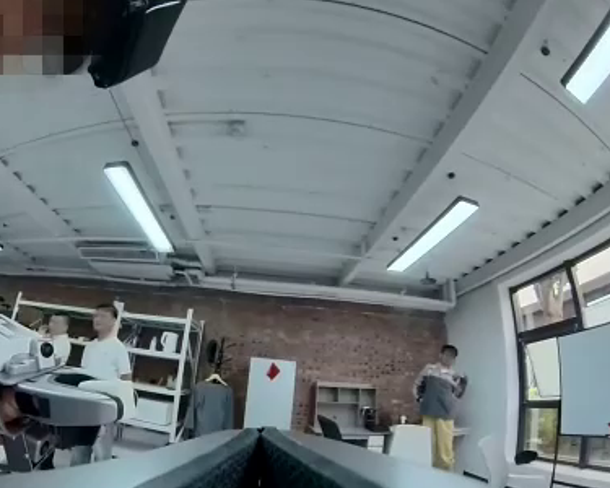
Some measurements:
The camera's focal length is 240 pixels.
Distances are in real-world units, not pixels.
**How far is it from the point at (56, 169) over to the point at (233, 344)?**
8.9 feet

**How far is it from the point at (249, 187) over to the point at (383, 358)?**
8.2 feet

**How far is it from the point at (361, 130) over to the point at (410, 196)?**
2.2 feet

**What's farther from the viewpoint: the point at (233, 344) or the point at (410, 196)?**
the point at (233, 344)

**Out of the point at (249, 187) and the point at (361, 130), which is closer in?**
the point at (361, 130)

